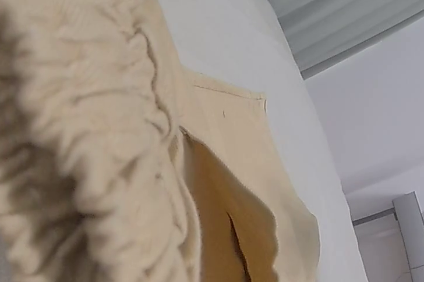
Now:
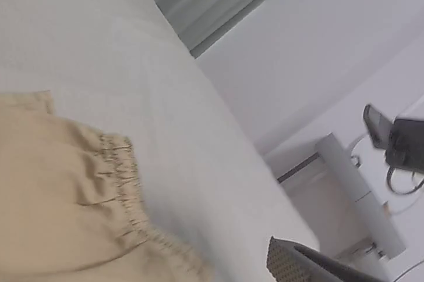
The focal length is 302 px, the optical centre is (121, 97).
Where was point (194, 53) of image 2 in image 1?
[303, 75]
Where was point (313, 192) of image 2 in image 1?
[377, 246]
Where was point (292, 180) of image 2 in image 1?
[363, 227]
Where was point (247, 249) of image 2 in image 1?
[328, 267]
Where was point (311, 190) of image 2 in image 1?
[376, 243]
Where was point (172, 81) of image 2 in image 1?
[293, 103]
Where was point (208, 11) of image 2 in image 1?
[324, 39]
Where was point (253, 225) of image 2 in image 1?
[334, 250]
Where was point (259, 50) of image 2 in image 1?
[365, 90]
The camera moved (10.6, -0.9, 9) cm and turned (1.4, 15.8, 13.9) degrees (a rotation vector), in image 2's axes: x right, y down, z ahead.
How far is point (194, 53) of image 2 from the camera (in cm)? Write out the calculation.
In image 1: (303, 75)
Lens distortion: too large to triangulate
Estimated depth ≈ 217.5 cm
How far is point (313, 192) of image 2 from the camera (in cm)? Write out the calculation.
In image 1: (377, 246)
Lens distortion: too large to triangulate
Estimated depth ≈ 213.5 cm
